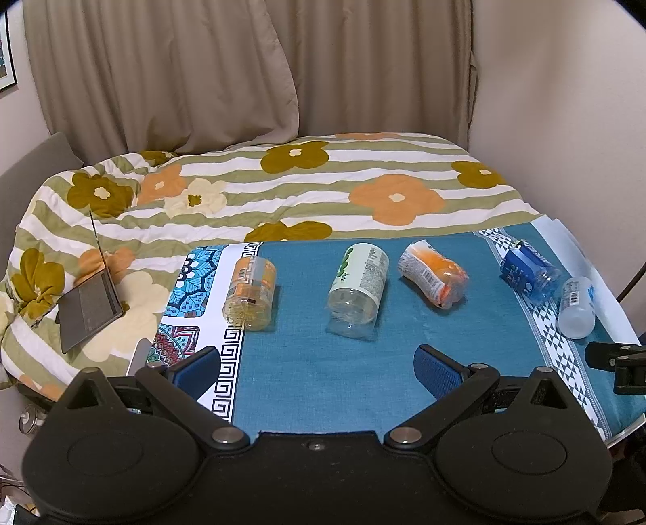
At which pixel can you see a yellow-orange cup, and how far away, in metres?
(250, 297), 0.337 metres

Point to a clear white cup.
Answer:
(577, 306)

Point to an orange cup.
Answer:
[432,274]

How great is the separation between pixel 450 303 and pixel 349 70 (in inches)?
50.45

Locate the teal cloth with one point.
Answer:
(323, 371)

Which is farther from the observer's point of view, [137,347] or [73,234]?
[73,234]

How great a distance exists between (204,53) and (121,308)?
3.760ft

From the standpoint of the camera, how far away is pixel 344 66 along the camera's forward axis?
114.0cm

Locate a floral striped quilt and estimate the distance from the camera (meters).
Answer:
(323, 189), 0.946 meters

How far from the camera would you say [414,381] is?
31.1 cm

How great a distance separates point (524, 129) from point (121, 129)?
1902 millimetres

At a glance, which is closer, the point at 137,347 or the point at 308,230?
the point at 137,347

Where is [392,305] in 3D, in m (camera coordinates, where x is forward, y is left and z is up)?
(0.384, -0.099, -0.033)

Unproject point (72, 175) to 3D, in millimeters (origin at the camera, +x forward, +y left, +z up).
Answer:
(892, 1026, 440)

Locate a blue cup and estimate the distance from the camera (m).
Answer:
(529,277), 0.338 m

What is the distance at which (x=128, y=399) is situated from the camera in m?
0.081

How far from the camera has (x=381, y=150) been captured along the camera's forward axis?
43.35 inches

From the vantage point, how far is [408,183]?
3.086ft

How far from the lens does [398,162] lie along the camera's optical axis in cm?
103.8

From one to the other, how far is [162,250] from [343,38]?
46.48 inches

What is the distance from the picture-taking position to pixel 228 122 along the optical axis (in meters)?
1.276

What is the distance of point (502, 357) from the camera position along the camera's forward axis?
0.315 m
